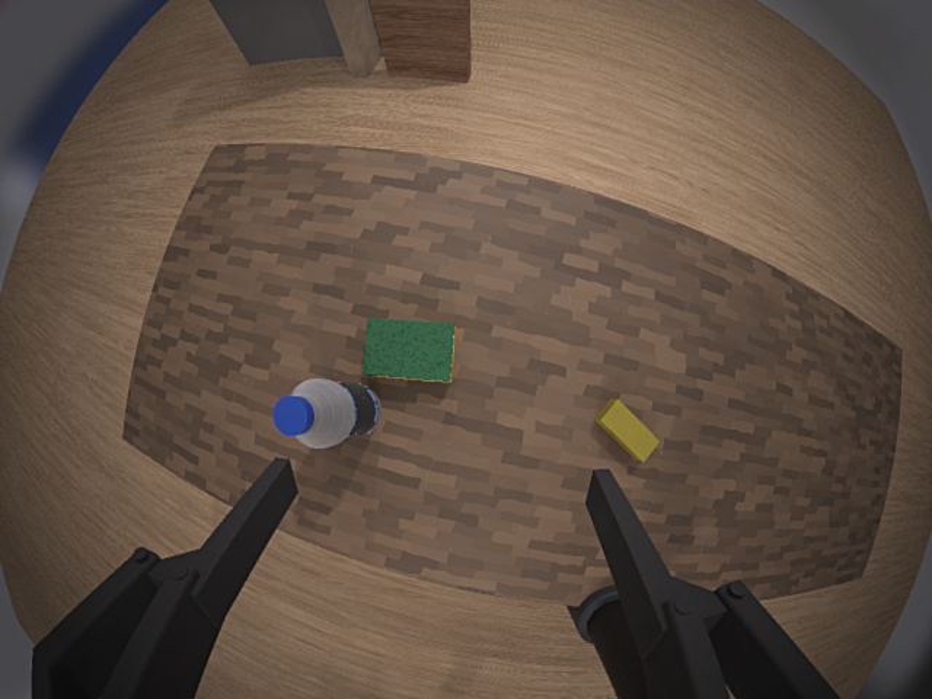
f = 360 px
How far do I shift left or right to line up with the bottle (m)? Number only. Use signs: + is right.

-0.103

I need to center on the block at (x=626, y=430). Shift left or right?

right

what's the forward distance to the bottle from the fingertips along the gripper's pointing direction
In m, please. Number only.

0.152

how much do we shift the wrist sideways to center the fingers on pixel (x=527, y=396)
In m, please. Number only. Positive means right.

0.074

Which is more near to the fingers, the sponge at (x=409, y=350) or pixel (x=482, y=575)?

sponge at (x=409, y=350)

How far should I advance the hand so its fingertips are level with the block at (x=626, y=430) (m)? Number only.

0.242

How much space is there between your fingertips and pixel (x=462, y=364) (m)? Number only.

0.301

